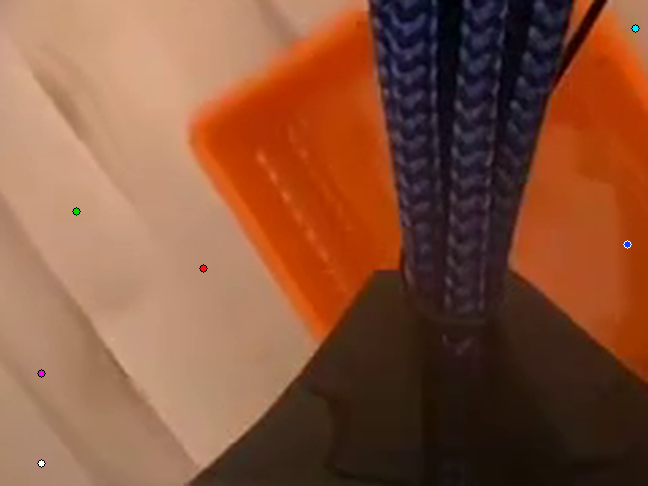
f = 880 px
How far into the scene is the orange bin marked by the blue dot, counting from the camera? 11.3 inches
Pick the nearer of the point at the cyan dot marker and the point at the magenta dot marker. The point at the cyan dot marker
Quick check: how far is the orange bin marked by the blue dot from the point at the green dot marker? 8.0 inches
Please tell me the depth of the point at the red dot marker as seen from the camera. 13.3 inches
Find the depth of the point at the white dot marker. 15.0 inches
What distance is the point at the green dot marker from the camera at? 13.5 inches
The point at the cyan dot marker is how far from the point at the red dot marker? 7.0 inches
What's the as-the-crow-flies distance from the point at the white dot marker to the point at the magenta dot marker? 1.6 inches
